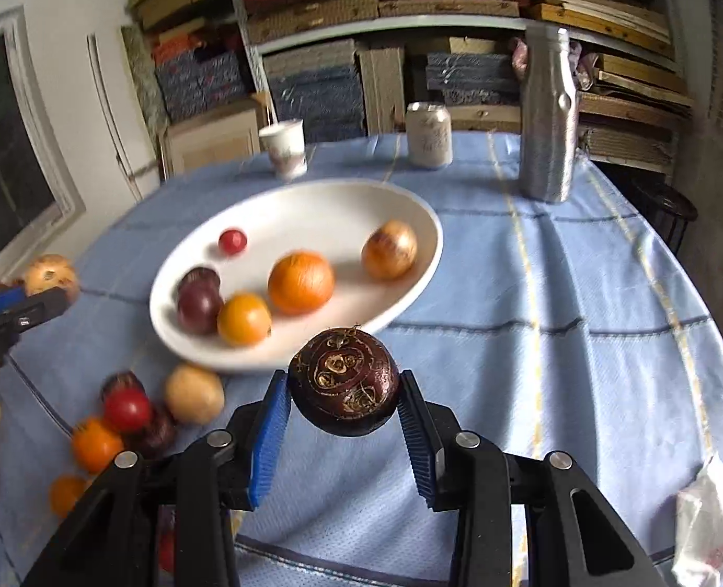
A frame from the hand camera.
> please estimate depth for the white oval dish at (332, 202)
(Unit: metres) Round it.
0.35 m
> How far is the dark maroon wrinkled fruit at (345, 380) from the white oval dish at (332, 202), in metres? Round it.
0.27 m
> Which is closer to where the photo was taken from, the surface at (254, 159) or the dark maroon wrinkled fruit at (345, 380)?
the dark maroon wrinkled fruit at (345, 380)
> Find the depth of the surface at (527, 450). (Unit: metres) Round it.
0.14 m
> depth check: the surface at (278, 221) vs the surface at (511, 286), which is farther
the surface at (278, 221)
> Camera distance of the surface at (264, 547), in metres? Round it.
0.12 m
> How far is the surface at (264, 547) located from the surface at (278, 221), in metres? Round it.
0.31 m
